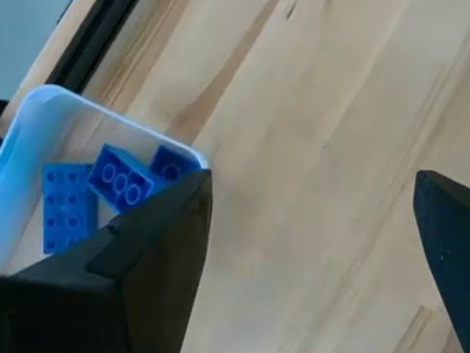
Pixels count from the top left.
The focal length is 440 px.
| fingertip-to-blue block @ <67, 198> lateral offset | left 16.4 cm |
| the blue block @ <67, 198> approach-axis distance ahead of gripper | 17.9 cm |
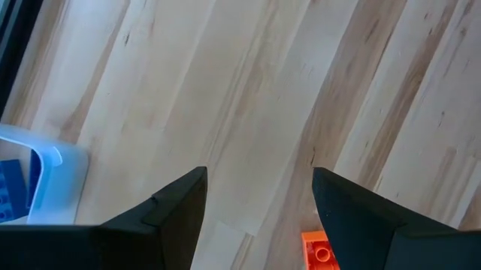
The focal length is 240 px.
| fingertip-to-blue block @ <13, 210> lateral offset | left 25.7 cm |
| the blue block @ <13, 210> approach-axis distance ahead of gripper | 12.0 cm |
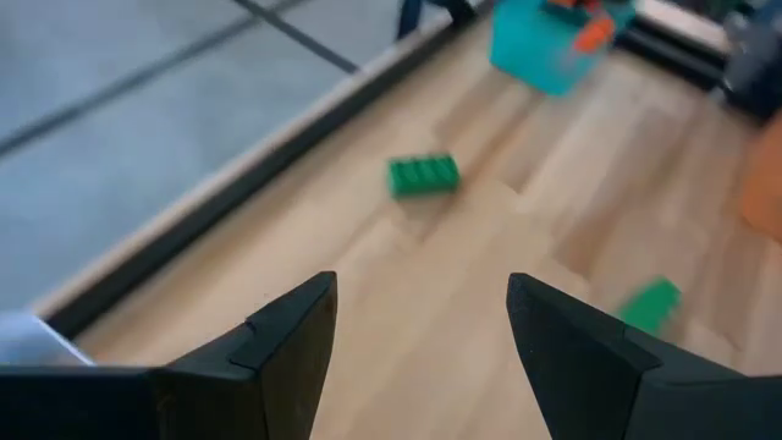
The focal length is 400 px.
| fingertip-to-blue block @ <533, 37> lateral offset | right 14.7 cm |
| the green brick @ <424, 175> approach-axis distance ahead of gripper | 26.4 cm |
